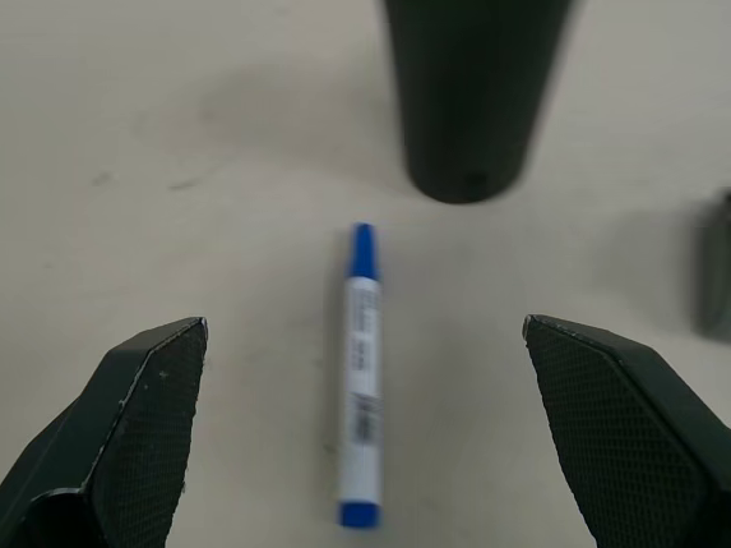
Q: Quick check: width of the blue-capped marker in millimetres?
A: 13
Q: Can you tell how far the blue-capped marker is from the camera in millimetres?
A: 172
